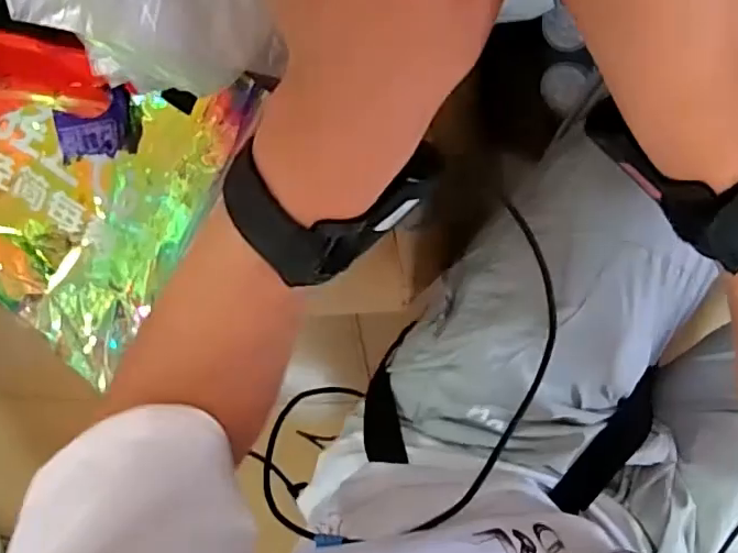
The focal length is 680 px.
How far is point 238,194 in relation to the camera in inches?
10.69

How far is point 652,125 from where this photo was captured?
0.202 metres

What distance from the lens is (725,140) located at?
0.192 m

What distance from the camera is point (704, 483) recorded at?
458 millimetres

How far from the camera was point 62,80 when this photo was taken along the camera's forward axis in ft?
1.359

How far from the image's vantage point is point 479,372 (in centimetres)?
47.8

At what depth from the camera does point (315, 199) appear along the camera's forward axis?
0.255 meters
